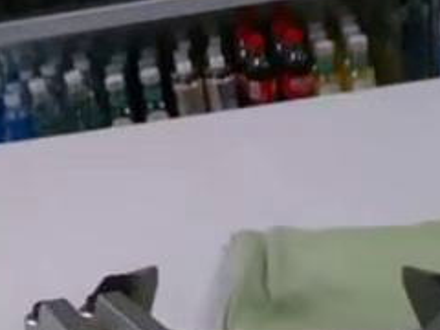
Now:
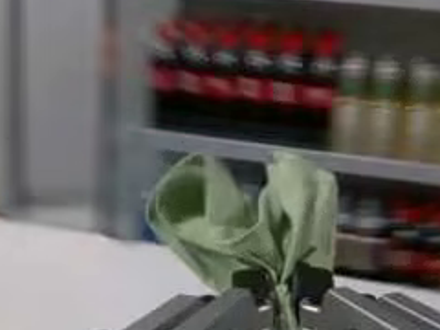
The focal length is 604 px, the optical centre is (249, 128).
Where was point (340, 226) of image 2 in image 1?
[185, 77]
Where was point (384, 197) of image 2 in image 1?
[222, 31]
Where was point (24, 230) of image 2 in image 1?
out of view
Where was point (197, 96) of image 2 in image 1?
out of view
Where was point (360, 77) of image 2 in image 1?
out of view
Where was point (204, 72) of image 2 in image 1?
out of view
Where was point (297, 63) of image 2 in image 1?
out of view
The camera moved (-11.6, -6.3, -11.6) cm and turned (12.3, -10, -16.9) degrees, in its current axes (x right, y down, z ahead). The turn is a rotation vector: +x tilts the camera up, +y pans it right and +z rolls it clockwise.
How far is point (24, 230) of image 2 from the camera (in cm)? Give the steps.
Same point in image 1: out of view, so can't triangulate
Depth ≈ 66.2 cm
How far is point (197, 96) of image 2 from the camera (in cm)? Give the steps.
Same point in image 1: out of view, so can't triangulate
Depth ≈ 135.7 cm
